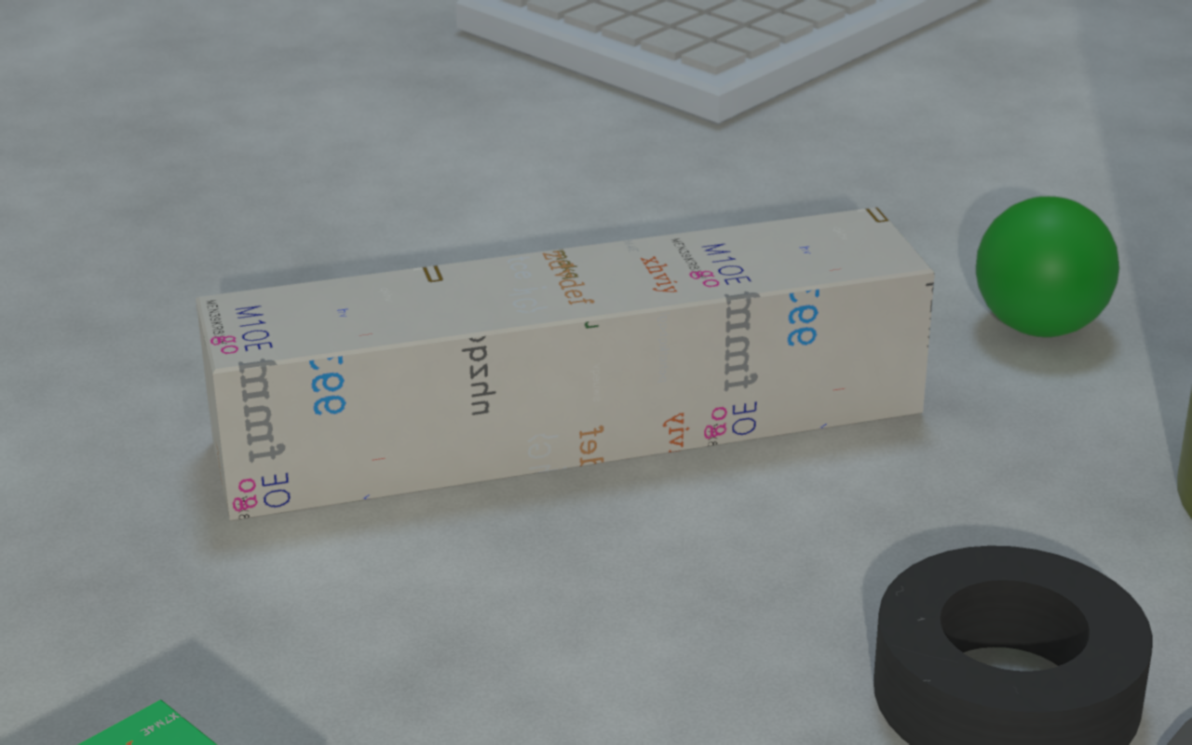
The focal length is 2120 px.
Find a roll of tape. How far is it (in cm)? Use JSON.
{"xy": [1018, 616], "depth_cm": 47.8}
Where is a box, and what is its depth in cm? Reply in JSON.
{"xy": [561, 358], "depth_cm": 53.0}
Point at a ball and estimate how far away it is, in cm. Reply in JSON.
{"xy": [1047, 266], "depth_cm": 57.9}
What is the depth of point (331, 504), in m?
0.53
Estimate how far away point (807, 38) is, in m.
0.76
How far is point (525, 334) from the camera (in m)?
0.52
